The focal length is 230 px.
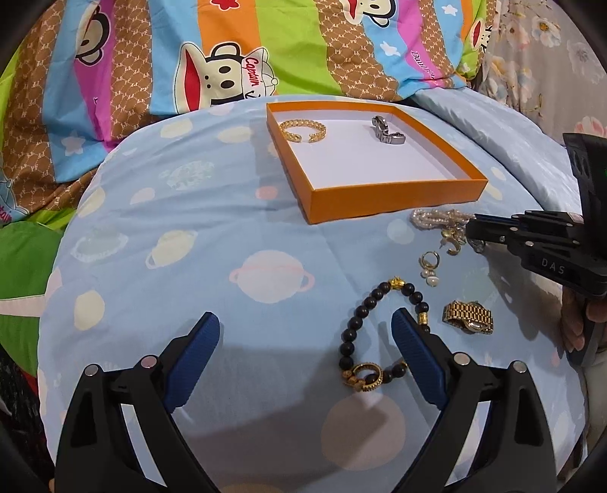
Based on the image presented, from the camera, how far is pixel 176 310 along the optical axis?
0.414 feet

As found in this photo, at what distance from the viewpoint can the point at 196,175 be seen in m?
0.209

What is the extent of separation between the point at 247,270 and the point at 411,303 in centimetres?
10.9

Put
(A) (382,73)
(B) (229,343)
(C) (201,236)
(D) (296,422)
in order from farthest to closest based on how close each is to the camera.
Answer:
(A) (382,73) → (C) (201,236) → (B) (229,343) → (D) (296,422)

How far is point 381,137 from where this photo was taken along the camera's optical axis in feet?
0.884

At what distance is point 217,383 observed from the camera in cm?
10.3

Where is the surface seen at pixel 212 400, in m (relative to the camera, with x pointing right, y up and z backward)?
(-0.048, -0.082, -0.097)

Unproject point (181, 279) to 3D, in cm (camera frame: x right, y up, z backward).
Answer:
(-8.2, -2.2, -14.0)

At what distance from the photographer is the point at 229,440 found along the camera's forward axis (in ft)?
0.276

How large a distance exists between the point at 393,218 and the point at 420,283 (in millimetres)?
60

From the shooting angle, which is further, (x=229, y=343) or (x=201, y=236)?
(x=201, y=236)

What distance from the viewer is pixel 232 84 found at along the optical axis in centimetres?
35.7

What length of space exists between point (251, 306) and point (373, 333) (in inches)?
2.92

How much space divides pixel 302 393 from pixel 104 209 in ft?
0.823

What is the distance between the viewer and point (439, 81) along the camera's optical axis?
491mm

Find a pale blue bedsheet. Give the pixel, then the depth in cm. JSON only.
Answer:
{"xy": [189, 247], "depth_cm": 15.6}

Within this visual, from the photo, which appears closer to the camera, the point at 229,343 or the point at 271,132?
the point at 229,343

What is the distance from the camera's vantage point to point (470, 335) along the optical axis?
0.122 m
